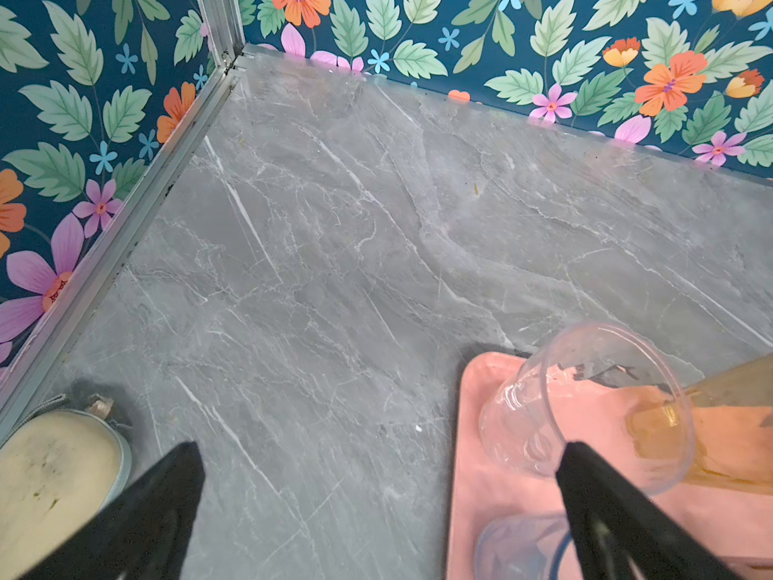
- Please estimate how far the beige dish at column 20, row 490 lies ahead of the gripper tips along its pointing axis. Report lengths in millimetres. No need to be exact. Say it as you would aloud.
- seventy-five millimetres
- Does the beige dish at column 20, row 490 lie on the left-hand or right-hand side of the gripper?
- left
- In the wrist cam, what up/down offset separates the end effector's pointing axis from the beige dish at column 20, row 490? Report lengths in millimetres. No need to be exact. Say it as you would aloud.
- one hundred thirty-two millimetres down
